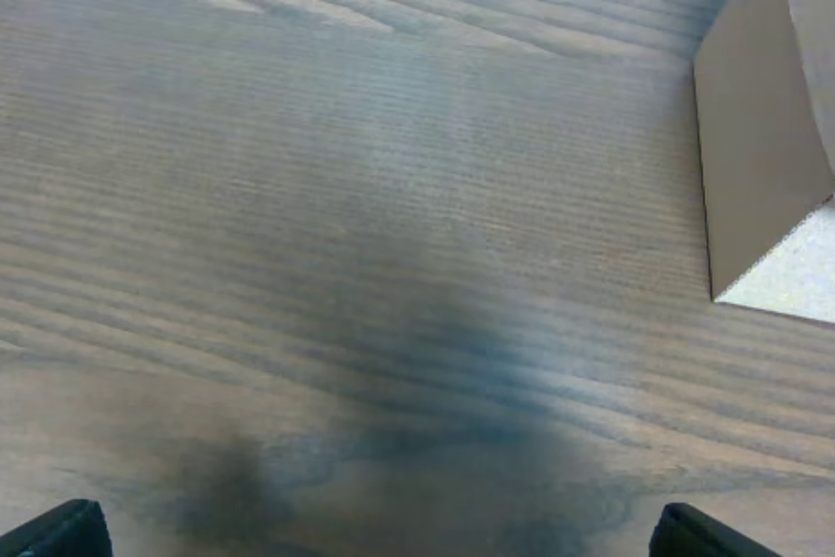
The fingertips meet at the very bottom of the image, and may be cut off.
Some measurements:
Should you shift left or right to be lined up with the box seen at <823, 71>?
right
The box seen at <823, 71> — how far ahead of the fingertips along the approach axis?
109 millimetres
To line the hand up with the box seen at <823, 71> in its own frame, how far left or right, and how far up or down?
right 127 millimetres, then up 65 millimetres
